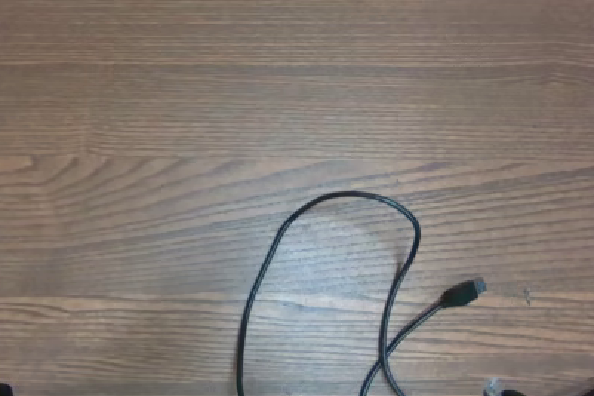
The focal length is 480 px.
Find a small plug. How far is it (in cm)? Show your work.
Location: (465, 291)
Endpoints: (440, 305), (483, 283)
Span in pixels = √((483 - 440)² + (305 - 283)²) = 48 px
Actual span ≈ 4.2 cm
Depth = focal length · actual span / span in pixels = 480 · 4.2 / 48 = 42.0 cm
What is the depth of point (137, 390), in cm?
39.2
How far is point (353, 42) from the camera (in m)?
0.457
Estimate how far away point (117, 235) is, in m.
0.414
